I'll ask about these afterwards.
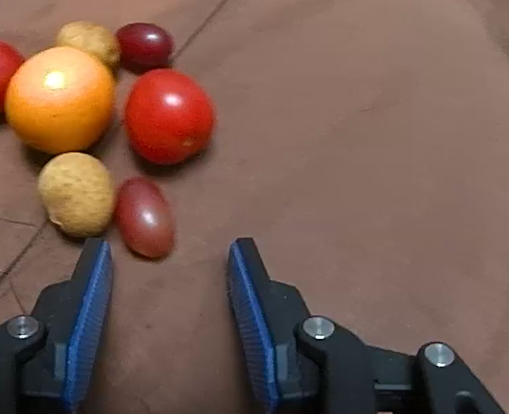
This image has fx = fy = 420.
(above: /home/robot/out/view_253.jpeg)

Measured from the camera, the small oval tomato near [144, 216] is 12.4 centimeters away.
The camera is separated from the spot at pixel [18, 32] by 16.2 centimeters.
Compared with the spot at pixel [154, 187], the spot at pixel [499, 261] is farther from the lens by 2.6 centimeters.
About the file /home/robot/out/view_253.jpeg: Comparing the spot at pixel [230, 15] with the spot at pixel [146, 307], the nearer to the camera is the spot at pixel [146, 307].
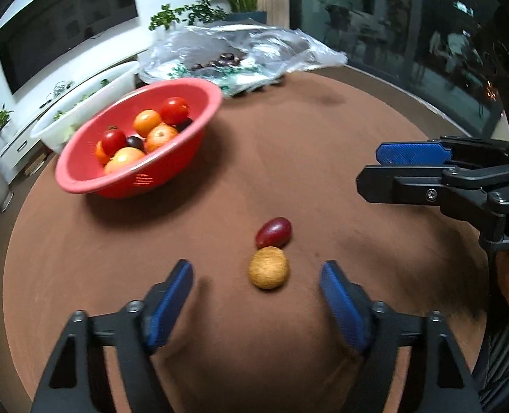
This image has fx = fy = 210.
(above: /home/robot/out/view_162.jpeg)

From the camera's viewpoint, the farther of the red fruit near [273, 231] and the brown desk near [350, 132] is the brown desk.
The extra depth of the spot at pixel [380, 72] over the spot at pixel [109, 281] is 139.5 centimeters.
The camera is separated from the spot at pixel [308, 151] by 21.0 centimeters.
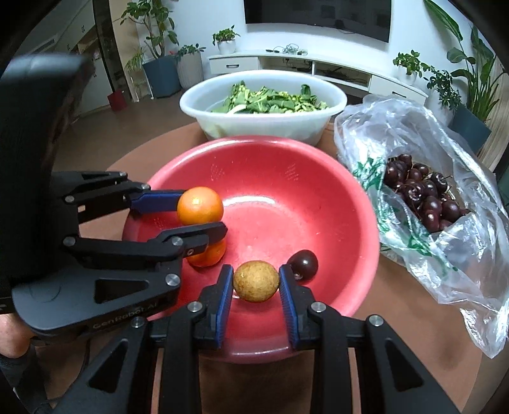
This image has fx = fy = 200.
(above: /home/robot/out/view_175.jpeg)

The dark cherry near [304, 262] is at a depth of 14.3 centimeters.
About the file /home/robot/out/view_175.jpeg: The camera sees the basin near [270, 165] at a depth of 19.7 centimeters.
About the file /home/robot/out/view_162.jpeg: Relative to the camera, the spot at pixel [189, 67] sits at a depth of 29.8 centimeters.
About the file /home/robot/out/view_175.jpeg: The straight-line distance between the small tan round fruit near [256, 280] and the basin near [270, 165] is 12.9 centimeters.
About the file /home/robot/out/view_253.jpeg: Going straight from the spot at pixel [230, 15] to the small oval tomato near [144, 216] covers 11.8 centimeters.
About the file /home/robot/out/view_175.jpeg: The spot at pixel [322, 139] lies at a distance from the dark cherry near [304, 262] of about 21.7 centimeters.
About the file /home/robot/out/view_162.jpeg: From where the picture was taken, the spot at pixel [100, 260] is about 14.8 centimeters away.
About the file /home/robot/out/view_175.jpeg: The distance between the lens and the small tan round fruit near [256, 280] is 10.6 centimeters.
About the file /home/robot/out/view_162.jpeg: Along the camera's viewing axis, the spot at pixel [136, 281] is 13.8 centimeters out.
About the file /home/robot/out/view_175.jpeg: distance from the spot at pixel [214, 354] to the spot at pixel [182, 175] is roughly 15.5 centimeters
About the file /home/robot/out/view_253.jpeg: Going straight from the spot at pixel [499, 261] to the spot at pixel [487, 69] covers 12.0 centimeters.
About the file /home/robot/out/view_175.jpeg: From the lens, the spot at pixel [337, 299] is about 10.0 centimeters away.
